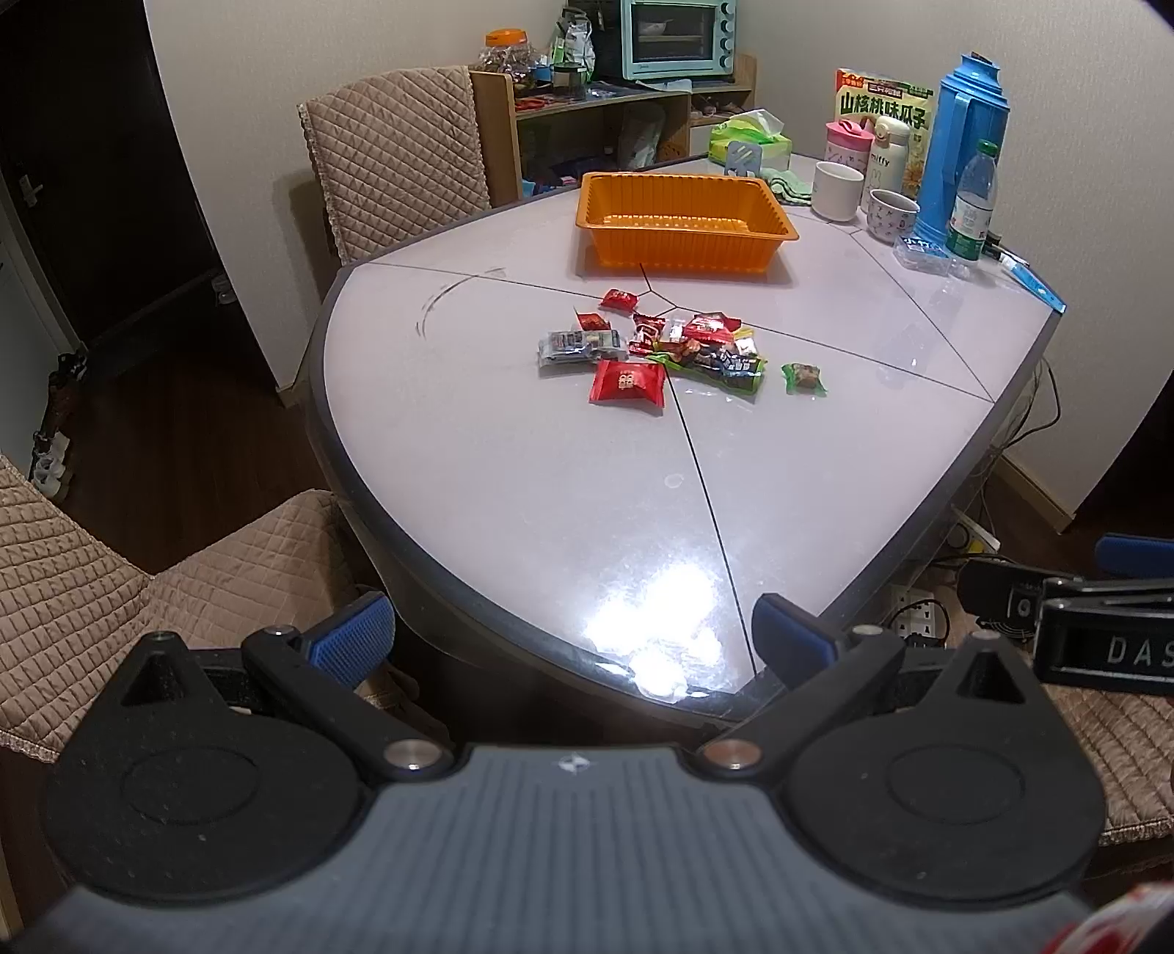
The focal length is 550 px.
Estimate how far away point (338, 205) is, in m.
1.145
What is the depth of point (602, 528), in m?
0.419
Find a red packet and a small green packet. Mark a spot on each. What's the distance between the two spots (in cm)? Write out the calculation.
Red packet: pixel (617, 379), depth ≈ 50.0 cm
Small green packet: pixel (800, 376), depth ≈ 50.2 cm
Gap across the image ≈ 18.3 cm
Depth gap = 50.2 - 50.0 = 0.2 cm
Distance = √(gap across the image² + depth gap²) = √(18.3² + 0.2²) = 18.3 cm
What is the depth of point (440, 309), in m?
0.632
